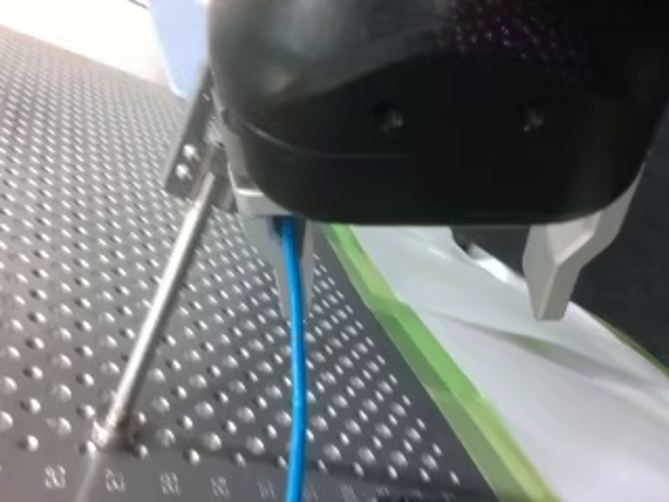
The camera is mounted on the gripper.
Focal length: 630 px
Tell me if the surface at (626, 379) is beyond 100 centimetres from the camera. Answer yes or no.
Answer: no
From this vantage point, how far off is the surface at (632, 352)?
Answer: Roughly 72.4 centimetres.
How far off is the surface at (141, 465) from whoever took this picture?
Answer: About 24.4 centimetres from the camera.
What's the z-distance of the surface at (51, 339) from the camera?
Answer: Roughly 28.8 centimetres from the viewpoint.
Which of these two is further from the camera: the surface at (339, 452), the surface at (492, 377)?
Answer: Looks like the surface at (492, 377).
Can you tell how far the surface at (582, 404) is from the camera?
Answer: 50.1 centimetres.
